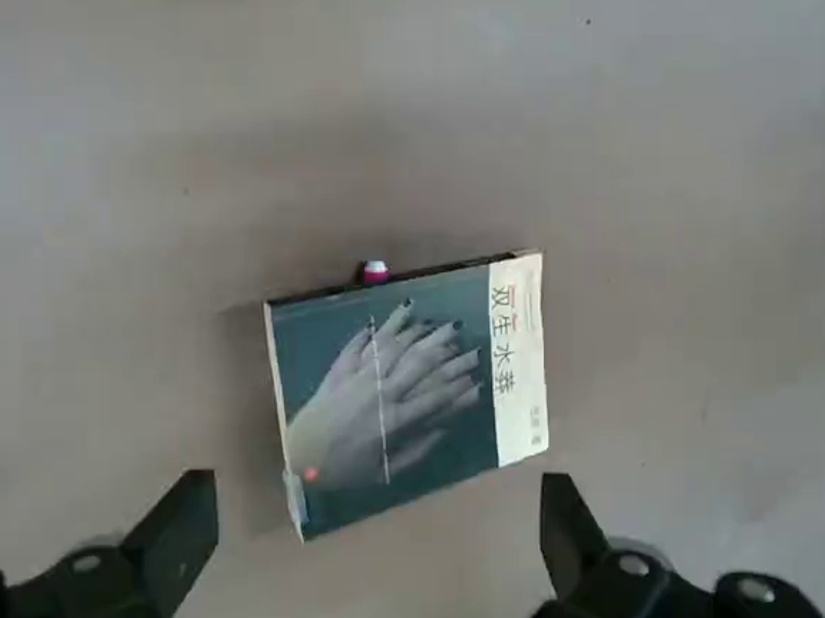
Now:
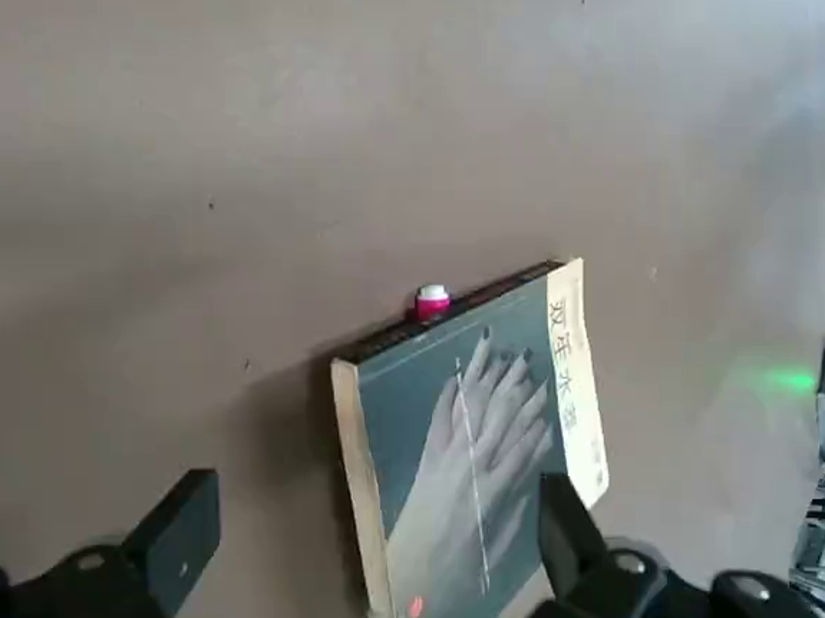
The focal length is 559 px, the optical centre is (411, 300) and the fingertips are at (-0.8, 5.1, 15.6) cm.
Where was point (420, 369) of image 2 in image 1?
[332, 318]
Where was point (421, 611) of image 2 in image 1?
[315, 477]
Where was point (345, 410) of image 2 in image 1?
[269, 339]
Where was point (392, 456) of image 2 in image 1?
[296, 373]
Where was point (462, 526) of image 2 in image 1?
[364, 434]
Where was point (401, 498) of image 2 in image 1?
[301, 401]
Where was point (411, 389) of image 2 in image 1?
[320, 331]
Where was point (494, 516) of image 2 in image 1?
[399, 435]
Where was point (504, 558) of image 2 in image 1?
[409, 468]
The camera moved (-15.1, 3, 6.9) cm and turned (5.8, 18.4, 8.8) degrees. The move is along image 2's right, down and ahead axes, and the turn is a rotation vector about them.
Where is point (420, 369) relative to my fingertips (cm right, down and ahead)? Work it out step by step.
Same point in image 1: (332, 318)
Lens distortion: small
With the camera's turn undone = (332, 318) rotated by (-5.8, -18.4, -8.8) degrees = (141, 408)
Parallax in x = 141 - 420 = -279 px
Pixels from centre = 141 - 411 = -270 px
Depth = (focal length × move right - pixels from centre × move ahead) / parallax = (559 × (-15.1) - (-270) × 6.9) / (-279) = (-8440.9 - (-1863)) / (-279) = -6577.9 / (-279) = 23.6 cm
Right of the camera = (x - centre x) × depth / focal length = (420 - 411) × 23.6 / 559 = 0.4 cm
Down from the camera = (y - centre y) × depth / focal length = (369 - 300) × 23.6 / 559 = 2.9 cm
Offset = (right, down, depth) - fingertips = (0.4, 2.9, 23.6) - (-0.8, 5.1, 15.6) = (1.2, -2.2, 8.0) cm
If I closed now, would that point be between the fingertips? no
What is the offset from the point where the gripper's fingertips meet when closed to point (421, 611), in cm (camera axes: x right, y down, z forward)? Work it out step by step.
Same point in image 1: (315, 477)
Lens distortion: small
With the camera's turn undone = (315, 477) rotated by (-5.8, -18.4, -8.8) degrees = (143, 596)
Parallax in x = 143 - 421 = -278 px
Pixels from centre = 143 - 411 = -268 px
Depth = (focal length × move right - pixels from centre × move ahead) / parallax = (559 × (-15.1) - (-268) × 6.9) / (-278) = (-8440.9 - (-1849.2)) / (-278) = -6591.7 / (-278) = 23.7 cm
Right of the camera = (x - centre x) × depth / focal length = (421 - 411) × 23.7 / 559 = 0.4 cm
Down from the camera = (y - centre y) × depth / focal length = (611 - 300) × 23.7 / 559 = 13.2 cm
Offset = (right, down, depth) - fingertips = (0.4, 13.2, 23.7) - (-0.8, 5.1, 15.6) = (1.2, 8.1, 8.1) cm
If I closed now, would that point be between the fingertips? no
